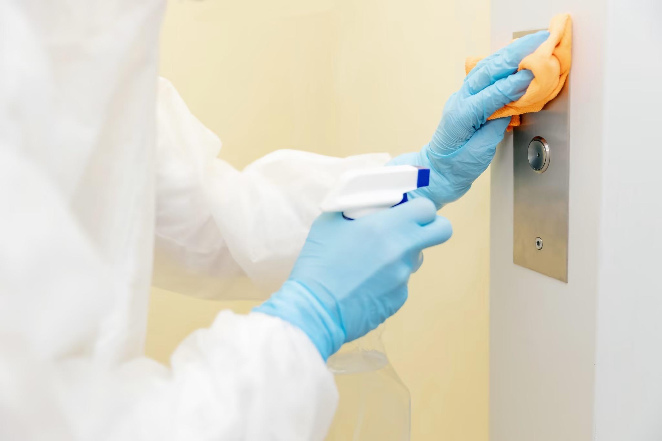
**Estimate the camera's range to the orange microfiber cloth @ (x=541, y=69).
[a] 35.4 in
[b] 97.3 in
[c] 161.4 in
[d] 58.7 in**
[a] 35.4 in

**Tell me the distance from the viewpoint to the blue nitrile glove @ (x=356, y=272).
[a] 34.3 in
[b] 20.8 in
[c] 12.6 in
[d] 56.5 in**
[a] 34.3 in

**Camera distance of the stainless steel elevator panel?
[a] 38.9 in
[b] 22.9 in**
[a] 38.9 in

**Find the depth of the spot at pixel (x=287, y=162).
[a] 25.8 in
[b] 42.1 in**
[b] 42.1 in

